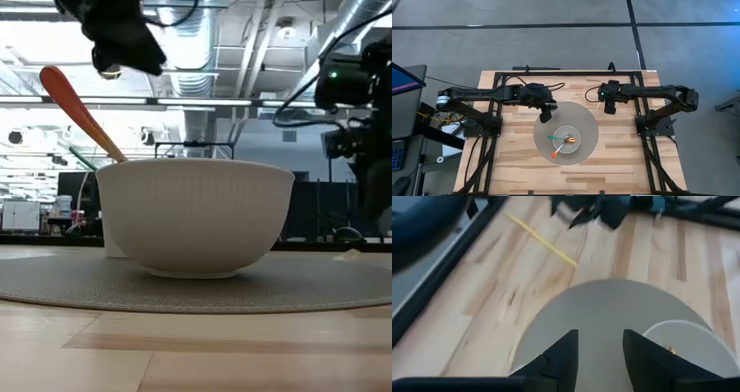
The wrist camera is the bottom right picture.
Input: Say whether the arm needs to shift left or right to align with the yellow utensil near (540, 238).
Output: Left, no doubt.
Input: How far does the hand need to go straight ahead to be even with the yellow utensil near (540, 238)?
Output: 39.5 cm forward.
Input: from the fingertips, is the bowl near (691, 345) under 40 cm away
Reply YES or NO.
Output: YES
